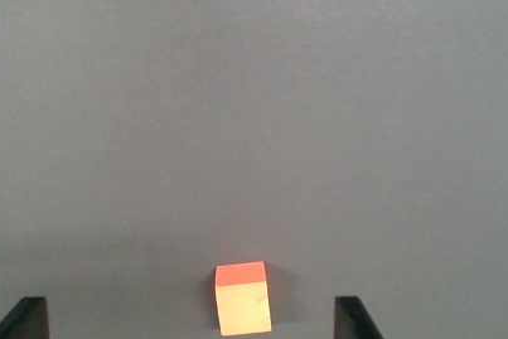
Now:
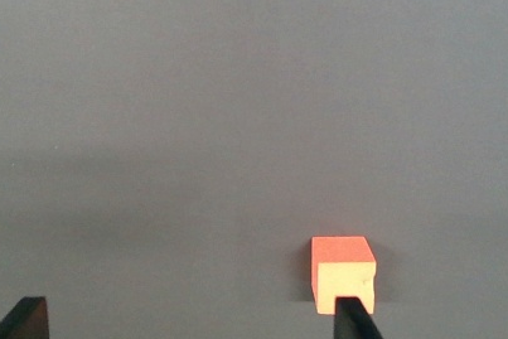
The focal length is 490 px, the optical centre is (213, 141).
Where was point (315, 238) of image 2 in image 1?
[219, 267]
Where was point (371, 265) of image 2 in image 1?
[263, 284]
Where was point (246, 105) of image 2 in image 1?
[143, 151]
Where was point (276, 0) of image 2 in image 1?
[158, 59]
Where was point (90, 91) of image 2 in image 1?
[5, 150]
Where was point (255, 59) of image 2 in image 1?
[146, 111]
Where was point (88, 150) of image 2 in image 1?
[8, 203]
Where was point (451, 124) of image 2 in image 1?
[324, 152]
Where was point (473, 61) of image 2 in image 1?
[333, 96]
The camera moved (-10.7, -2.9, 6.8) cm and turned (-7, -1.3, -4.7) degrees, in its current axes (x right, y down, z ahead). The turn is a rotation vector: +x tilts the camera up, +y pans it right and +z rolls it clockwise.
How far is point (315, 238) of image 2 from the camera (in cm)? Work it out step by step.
Match in image 1: (219, 267)
Lens distortion: small
Corrected for the turn = (219, 267) rotated by (7, 1.3, 4.7) degrees = (222, 205)
Parallax in x = 222 - 315 = -93 px
Pixels from centre = 222 - 213 = 9 px
Depth = (focal length * move right - pixels from centre * move ahead) / parallax = (490 * (-10.7) - 9 * 6.8) / (-93) = (-5243 - 61.2) / (-93) = -5304.2 / (-93) = 57.0 cm
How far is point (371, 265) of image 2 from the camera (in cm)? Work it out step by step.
Match in image 1: (263, 284)
Lens distortion: small
Corrected for the turn = (263, 284) rotated by (7, 1.3, 4.7) degrees = (264, 225)
Parallax in x = 264 - 371 = -107 px
Pixels from centre = 264 - 213 = 51 px
Depth = (focal length * move right - pixels from centre * move ahead) / parallax = (490 * (-10.7) - 51 * 6.8) / (-107) = (-5243 - 346.8) / (-107) = -5589.8 / (-107) = 52.2 cm
